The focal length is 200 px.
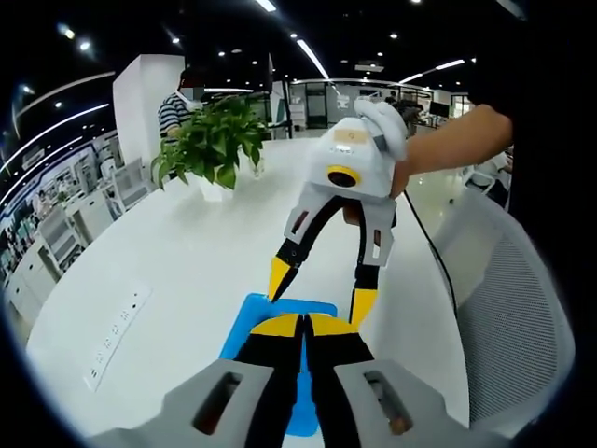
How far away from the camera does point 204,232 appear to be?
482 mm

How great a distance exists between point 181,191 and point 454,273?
1.023m

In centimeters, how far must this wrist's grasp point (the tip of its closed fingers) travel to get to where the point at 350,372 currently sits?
6.7

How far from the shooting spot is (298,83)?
513.0 centimetres

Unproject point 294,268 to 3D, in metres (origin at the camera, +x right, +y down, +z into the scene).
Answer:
(-0.008, 0.044, 0.196)

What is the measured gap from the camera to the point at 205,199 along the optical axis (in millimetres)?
662

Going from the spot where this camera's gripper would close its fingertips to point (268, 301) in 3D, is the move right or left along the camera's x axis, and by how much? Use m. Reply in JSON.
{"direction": "left", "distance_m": 0.050}

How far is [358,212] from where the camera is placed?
0.691 ft

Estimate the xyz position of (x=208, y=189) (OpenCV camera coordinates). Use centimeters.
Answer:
(-32.2, -12.0, 61.8)

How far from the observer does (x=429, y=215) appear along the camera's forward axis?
190.5 cm

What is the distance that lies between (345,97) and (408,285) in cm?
637.8

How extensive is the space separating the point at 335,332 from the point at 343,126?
0.140 m

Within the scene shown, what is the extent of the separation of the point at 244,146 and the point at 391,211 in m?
0.486

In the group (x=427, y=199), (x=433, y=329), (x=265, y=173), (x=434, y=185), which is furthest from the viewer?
(x=434, y=185)

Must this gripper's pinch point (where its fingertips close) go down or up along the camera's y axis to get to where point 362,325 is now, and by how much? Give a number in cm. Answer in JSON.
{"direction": "down", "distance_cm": 8.8}

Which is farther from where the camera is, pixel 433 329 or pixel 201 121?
pixel 201 121

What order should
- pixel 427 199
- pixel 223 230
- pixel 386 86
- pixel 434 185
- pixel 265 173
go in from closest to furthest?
pixel 223 230, pixel 265 173, pixel 427 199, pixel 434 185, pixel 386 86

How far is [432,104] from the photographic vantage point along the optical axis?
342.2cm

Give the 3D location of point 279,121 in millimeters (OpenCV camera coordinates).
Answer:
(-224, -1013, 1743)

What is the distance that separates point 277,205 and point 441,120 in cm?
545.0

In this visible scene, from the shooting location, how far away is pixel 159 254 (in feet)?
1.355

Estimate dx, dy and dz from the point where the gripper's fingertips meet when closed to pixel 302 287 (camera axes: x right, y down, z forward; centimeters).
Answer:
(-0.3, 4.8, 20.7)

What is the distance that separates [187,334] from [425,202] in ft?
8.685

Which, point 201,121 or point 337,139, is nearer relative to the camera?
point 337,139

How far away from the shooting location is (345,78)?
15.528ft

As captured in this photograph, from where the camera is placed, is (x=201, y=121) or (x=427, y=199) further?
(x=427, y=199)

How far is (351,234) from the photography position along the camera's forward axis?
43.7 centimetres
